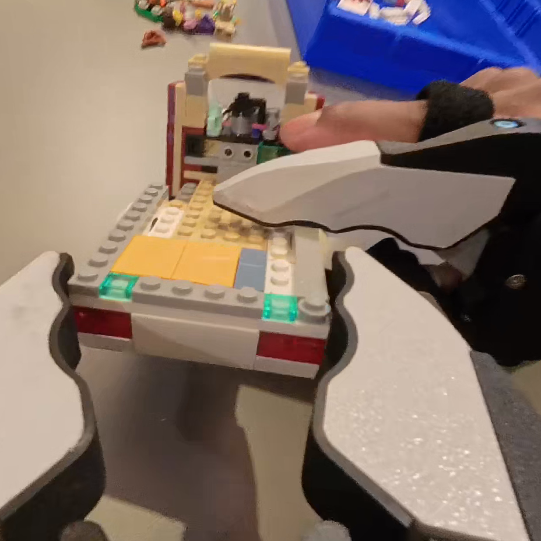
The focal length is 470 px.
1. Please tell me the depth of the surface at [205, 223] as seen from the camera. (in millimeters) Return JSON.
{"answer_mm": 158}
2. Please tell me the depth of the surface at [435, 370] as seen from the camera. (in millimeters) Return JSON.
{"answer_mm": 89}
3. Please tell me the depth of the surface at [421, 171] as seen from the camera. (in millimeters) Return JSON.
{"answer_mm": 151}
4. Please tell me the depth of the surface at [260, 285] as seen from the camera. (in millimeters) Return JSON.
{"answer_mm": 121}
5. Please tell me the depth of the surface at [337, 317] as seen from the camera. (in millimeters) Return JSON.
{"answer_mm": 103}
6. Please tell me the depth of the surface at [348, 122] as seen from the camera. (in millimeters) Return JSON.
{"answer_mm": 168}
